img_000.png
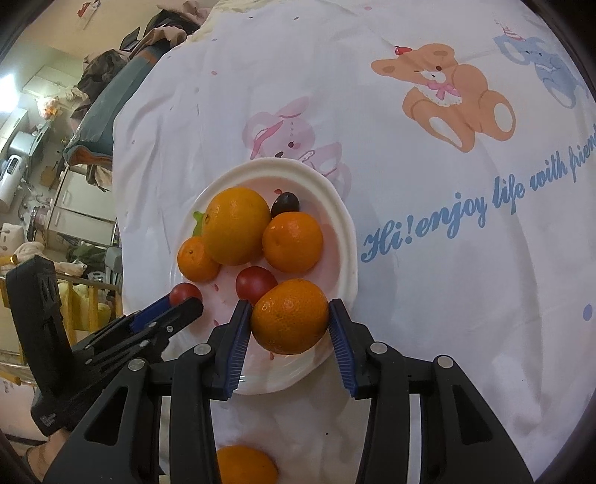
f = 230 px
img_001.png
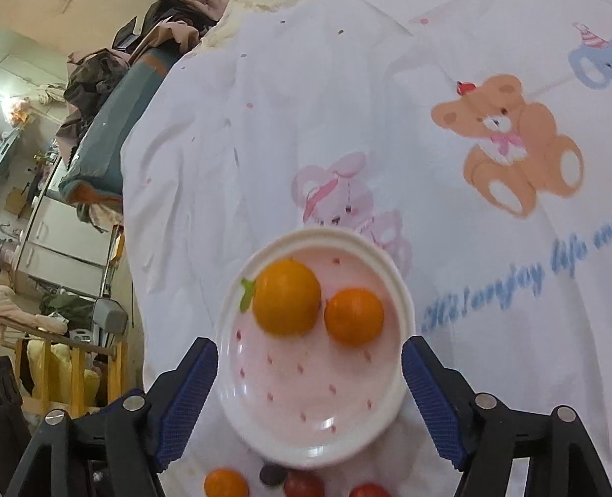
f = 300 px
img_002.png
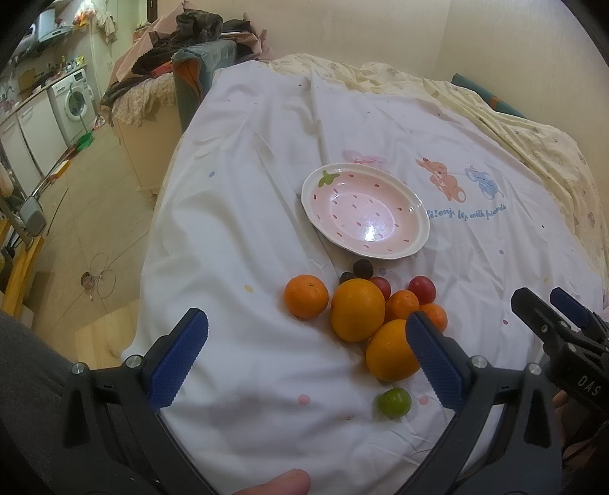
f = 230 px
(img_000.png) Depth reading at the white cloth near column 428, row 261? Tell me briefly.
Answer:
11.4 cm or so.
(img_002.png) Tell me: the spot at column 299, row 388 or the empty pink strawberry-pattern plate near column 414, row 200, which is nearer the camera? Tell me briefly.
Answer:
The closer one is the spot at column 299, row 388.
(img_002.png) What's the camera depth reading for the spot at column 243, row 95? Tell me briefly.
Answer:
Around 49.2 cm.
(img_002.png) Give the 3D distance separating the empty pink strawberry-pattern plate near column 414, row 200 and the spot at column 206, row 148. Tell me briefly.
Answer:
Just about 37.0 cm.
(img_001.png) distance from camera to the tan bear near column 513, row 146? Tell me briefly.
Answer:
It's roughly 18.2 cm from the lens.
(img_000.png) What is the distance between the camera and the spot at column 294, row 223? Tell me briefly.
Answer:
It's roughly 14.8 cm from the lens.
